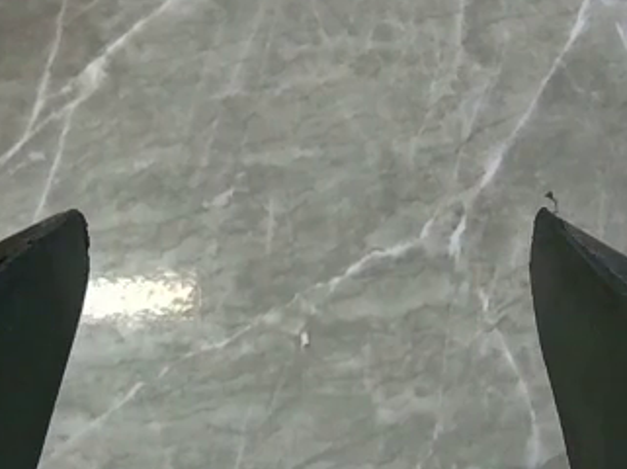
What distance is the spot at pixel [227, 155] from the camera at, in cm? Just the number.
40.7
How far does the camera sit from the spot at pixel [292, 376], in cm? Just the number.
38.8
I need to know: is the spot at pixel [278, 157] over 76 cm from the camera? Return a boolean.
false
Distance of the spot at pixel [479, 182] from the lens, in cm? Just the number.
39.3
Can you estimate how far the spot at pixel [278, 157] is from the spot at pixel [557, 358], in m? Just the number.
0.285
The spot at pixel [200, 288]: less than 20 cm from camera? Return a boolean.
false
